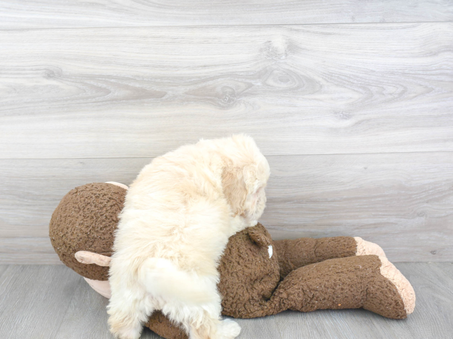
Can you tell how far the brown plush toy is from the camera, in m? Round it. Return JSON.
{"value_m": 0.71}
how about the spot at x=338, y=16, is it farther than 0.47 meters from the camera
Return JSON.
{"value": true}
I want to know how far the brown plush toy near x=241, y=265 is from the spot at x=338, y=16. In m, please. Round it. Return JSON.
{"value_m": 0.40}
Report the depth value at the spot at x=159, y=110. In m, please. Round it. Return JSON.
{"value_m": 0.80}
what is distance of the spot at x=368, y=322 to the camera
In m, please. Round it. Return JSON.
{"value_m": 0.71}
